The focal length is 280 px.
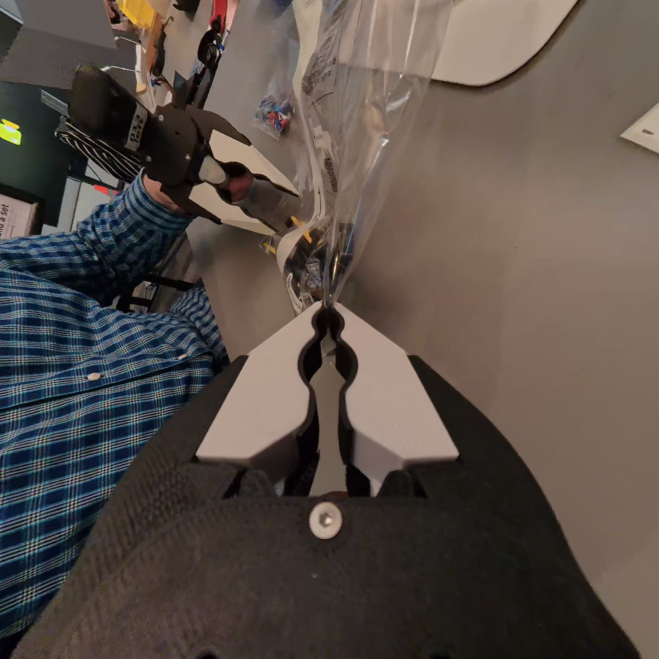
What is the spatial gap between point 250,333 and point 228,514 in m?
0.307

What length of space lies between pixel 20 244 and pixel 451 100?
54.1 centimetres

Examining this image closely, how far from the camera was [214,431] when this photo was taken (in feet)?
0.227

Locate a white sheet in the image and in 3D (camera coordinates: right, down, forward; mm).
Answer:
[643,134], at (144, -89, 126)

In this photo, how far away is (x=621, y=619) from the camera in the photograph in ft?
0.366

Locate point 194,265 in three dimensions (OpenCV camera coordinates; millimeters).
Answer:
(-1256, -592, 2571)

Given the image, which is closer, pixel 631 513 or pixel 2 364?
pixel 631 513

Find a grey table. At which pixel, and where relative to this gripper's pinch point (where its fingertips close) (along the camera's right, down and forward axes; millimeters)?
(517,285), offset (104, -10, 1)

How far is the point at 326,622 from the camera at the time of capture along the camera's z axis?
0.039m

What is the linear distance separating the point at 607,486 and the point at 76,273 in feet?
1.932

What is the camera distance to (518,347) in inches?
5.87

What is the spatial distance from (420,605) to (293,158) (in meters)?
0.385

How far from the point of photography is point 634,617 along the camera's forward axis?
10.9cm

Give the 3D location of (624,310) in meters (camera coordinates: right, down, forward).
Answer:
(0.132, -0.009, 0.124)

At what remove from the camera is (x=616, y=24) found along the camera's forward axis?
0.139 meters

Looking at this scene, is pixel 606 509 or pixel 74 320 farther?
pixel 74 320

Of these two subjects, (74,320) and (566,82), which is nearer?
(566,82)

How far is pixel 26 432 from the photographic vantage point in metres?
0.254

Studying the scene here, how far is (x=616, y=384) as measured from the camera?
4.80 inches
